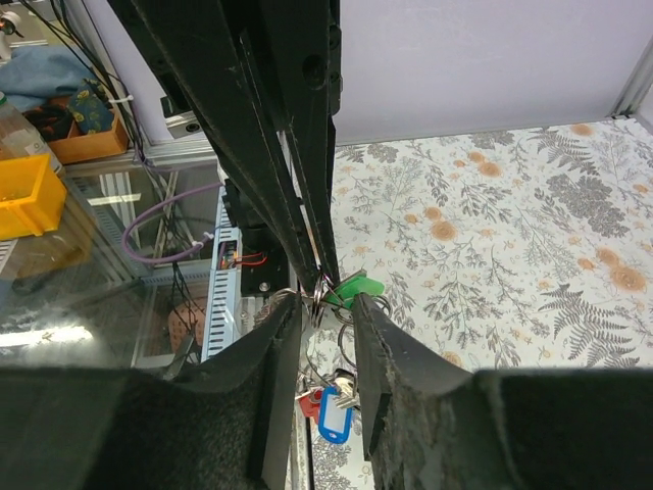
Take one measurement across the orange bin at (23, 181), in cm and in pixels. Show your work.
True span: about 13.3 cm
Edges: (33, 156), (33, 234)
Span in pixels = 234 - 156 = 78 px
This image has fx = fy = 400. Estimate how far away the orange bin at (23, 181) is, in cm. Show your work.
Depth = focal length * true span / span in pixels = 400 * 13.3 / 78 = 68.2 cm
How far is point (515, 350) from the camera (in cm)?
50.2
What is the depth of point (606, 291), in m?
0.55
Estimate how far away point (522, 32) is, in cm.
71.4
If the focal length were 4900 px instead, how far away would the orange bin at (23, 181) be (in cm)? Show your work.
Depth = focal length * true span / span in pixels = 4900 * 13.3 / 78 = 835.5 cm
